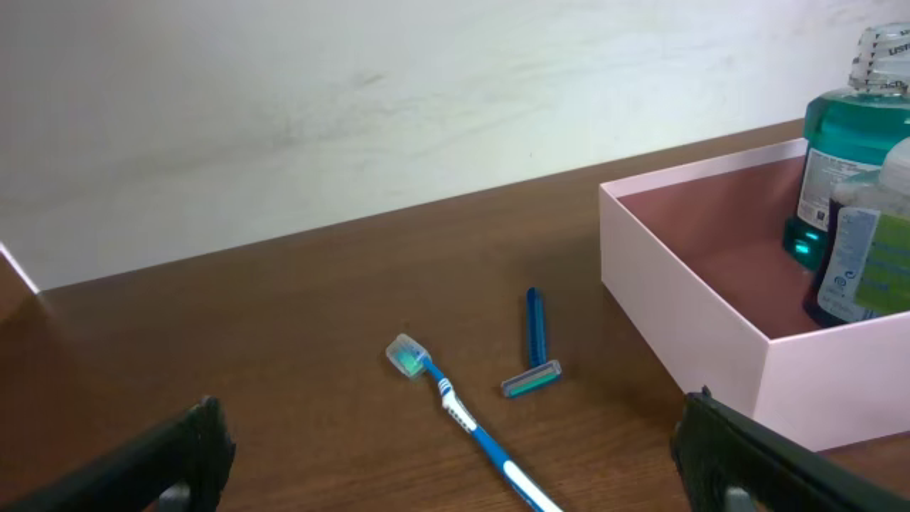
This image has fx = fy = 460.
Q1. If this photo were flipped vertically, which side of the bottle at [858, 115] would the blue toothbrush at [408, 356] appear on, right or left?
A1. left

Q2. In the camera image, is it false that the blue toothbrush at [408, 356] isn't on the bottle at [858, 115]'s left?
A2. yes

